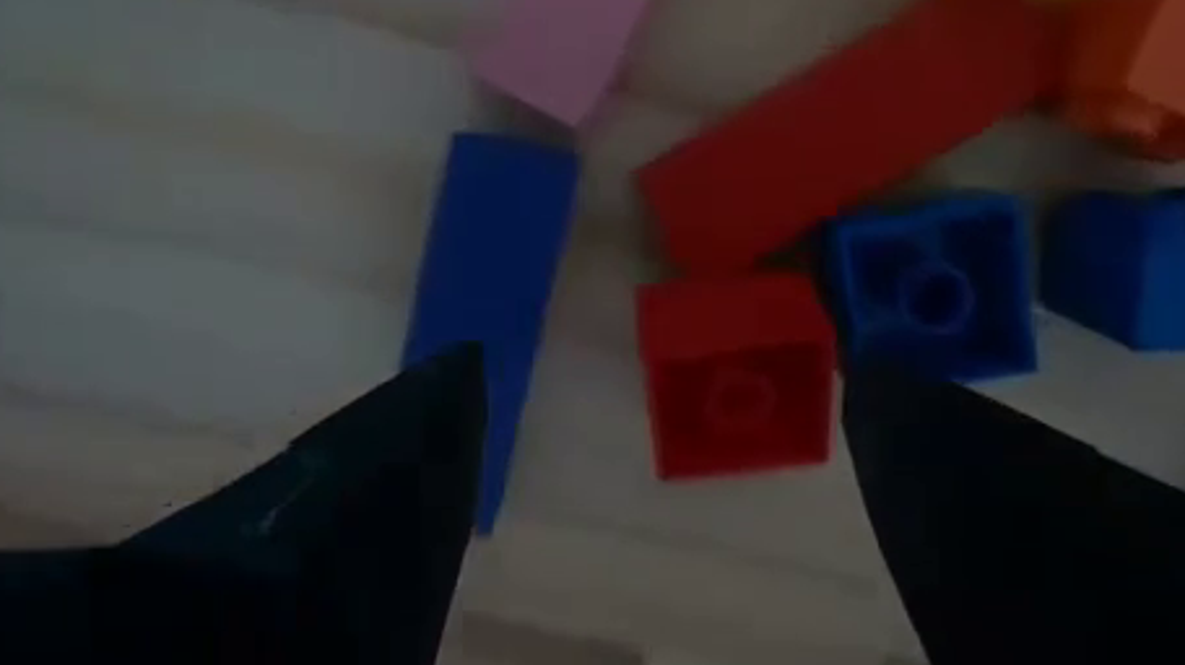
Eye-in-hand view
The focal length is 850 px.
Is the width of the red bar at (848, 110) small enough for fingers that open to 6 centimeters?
Yes.
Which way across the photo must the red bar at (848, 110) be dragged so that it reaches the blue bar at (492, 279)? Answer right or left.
Left.
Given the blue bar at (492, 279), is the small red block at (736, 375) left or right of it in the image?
Right.
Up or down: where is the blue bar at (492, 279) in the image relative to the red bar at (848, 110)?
Down.
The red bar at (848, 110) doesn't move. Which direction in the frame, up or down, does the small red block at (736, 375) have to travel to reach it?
Up.
